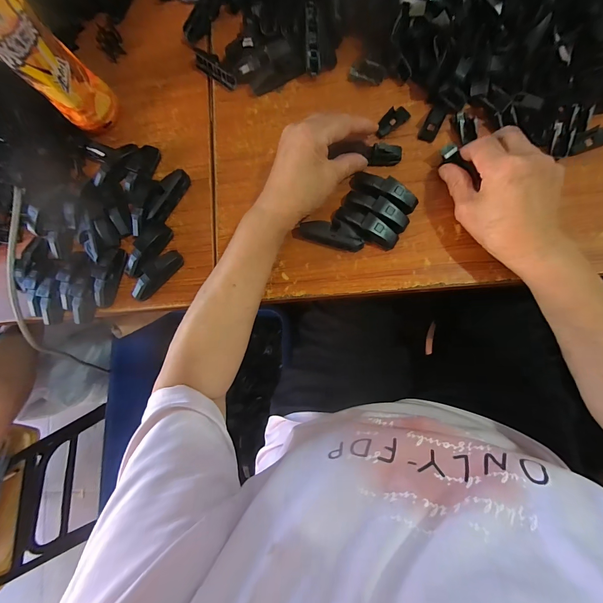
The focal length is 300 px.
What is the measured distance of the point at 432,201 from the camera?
0.341 meters

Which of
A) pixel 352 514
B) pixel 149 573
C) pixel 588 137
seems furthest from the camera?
pixel 588 137

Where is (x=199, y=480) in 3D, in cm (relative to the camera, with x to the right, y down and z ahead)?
(-7.5, 13.2, 22.2)

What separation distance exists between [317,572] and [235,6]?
1.981ft

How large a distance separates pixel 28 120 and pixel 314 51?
0.373 m

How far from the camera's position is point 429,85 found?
34.5 cm

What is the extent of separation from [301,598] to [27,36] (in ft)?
1.715

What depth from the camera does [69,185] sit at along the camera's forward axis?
0.404m

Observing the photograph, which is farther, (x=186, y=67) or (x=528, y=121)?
(x=186, y=67)

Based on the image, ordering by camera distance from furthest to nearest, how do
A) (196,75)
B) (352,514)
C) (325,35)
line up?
(196,75) → (325,35) → (352,514)

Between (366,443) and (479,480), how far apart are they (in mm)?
88

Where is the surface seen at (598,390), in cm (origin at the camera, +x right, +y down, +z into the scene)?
(27.6, 8.2, 28.0)

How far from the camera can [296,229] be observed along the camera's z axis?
1.154ft

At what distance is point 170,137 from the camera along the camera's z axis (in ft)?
1.307

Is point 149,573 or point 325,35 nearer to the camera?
point 149,573

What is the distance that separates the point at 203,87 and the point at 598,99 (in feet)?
1.509

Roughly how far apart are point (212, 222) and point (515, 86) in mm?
371

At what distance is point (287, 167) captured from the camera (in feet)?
0.961

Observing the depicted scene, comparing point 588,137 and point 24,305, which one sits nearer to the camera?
point 588,137

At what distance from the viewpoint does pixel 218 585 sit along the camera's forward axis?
0.544ft

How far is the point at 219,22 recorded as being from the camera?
1.342ft

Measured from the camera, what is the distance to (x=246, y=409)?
76.7cm

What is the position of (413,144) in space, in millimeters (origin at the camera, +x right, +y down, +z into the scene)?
(129, -181, 350)
